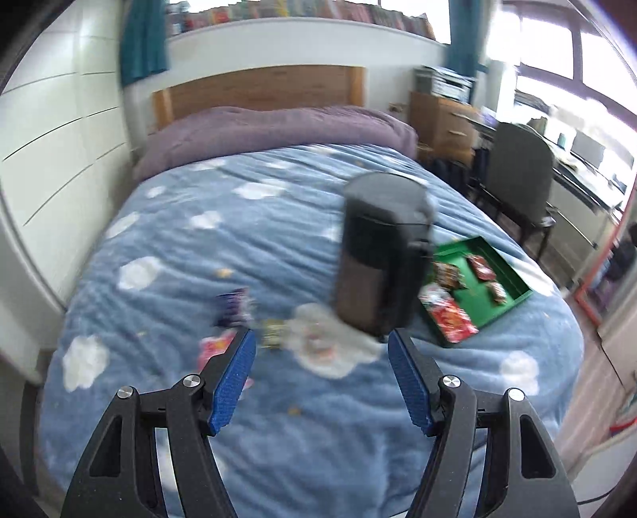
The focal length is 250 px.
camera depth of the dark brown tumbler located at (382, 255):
28.8 cm
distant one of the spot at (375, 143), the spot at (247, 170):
The spot at (375, 143)
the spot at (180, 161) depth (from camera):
102.7 cm
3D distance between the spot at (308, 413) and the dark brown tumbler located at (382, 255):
24.1 cm
